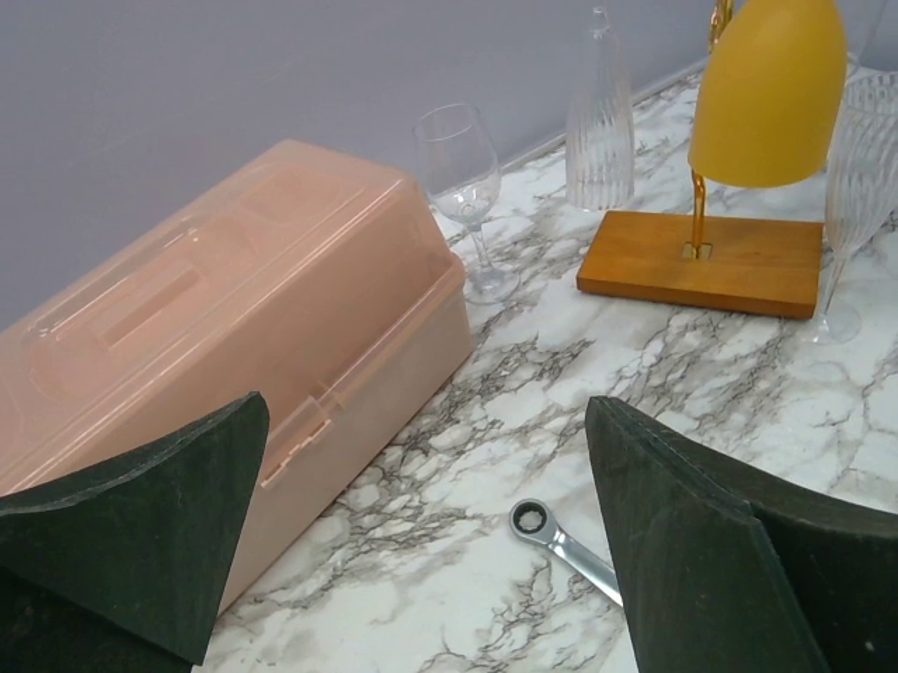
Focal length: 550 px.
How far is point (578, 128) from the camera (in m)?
0.418
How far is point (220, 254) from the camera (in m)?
0.412
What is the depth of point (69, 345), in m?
0.382
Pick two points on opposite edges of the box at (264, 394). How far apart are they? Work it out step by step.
Physical size ≈ 26.5 cm
Opposite edges: (122, 252), (350, 480)
Size in pixels = √((350 - 122)² + (480 - 252)²) = 322 px
